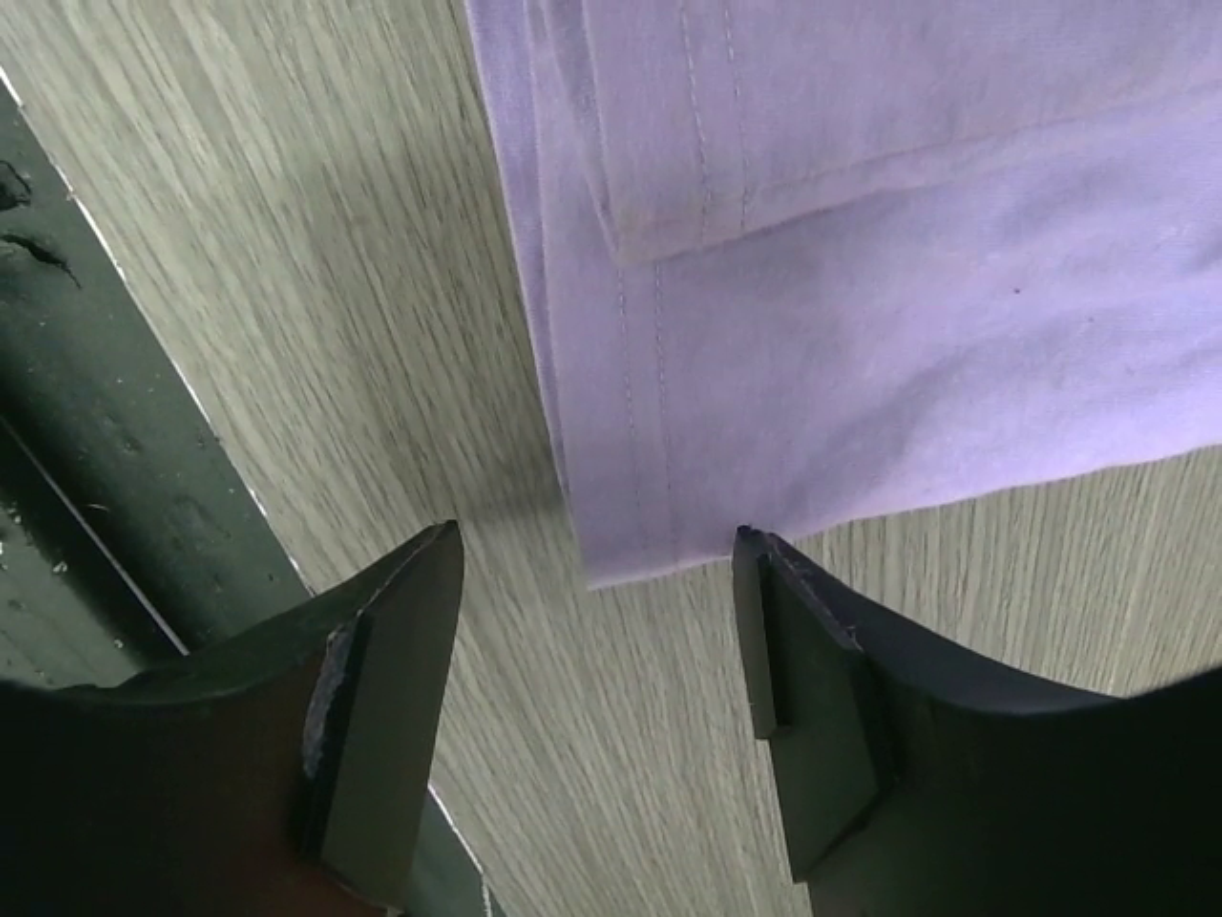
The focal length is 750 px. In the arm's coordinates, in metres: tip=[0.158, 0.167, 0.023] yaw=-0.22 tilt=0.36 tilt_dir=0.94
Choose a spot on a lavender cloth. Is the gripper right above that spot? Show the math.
Lavender cloth: at (863, 256)
Where the gripper would land: (592, 513)
Offset right in the picture ≈ 0.049 m
Offset up in the picture ≈ 0.054 m
Picture right, in the arm's axes = (cos(yaw), sin(yaw)) = (cos(-0.22), sin(-0.22)) = (0.976, -0.218)
Picture up, in the arm's axes = (-sin(yaw), cos(yaw)) = (0.218, 0.976)
Move = offset right · picture right + offset up · picture up = 0.049 · (0.976, -0.218) + 0.054 · (0.218, 0.976) = (0.060, 0.042) m
Goal = tip + move = (0.158, 0.167) + (0.060, 0.042) = (0.218, 0.209) m
Distance to move = √(0.060² + 0.042²) = 0.073 m
Lined up (within 0.02 m)? 0.073 ≥ 0.02, so no
